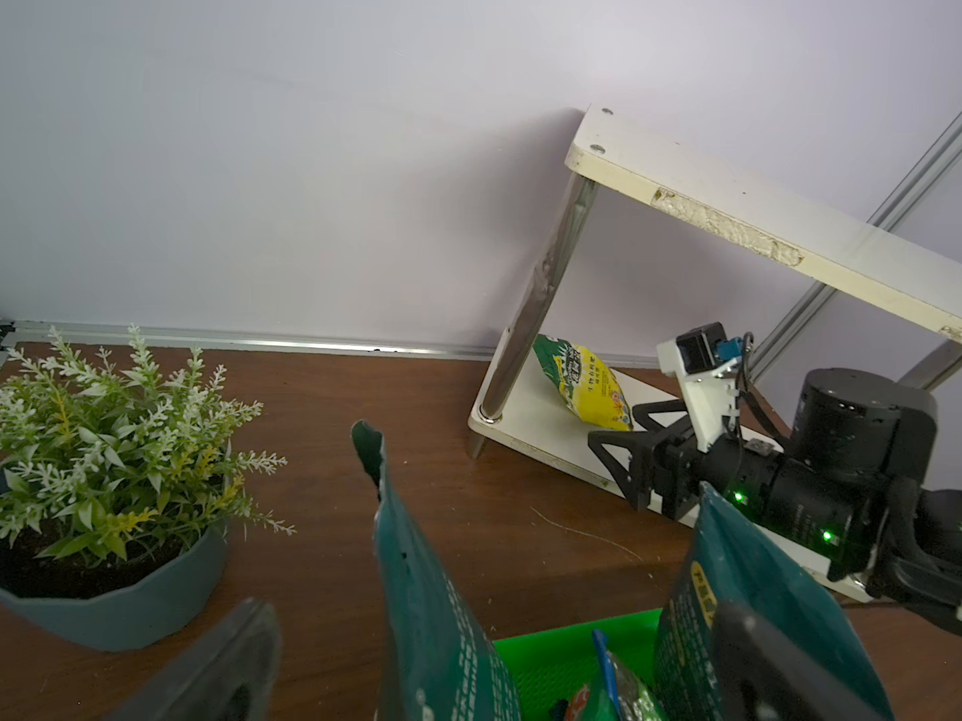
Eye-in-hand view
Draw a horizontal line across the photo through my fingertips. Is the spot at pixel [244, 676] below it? yes
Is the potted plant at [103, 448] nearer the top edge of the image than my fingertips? yes
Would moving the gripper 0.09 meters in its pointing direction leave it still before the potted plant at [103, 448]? yes
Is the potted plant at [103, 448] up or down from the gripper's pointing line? down
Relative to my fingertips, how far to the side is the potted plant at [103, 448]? 0.208 meters to the left
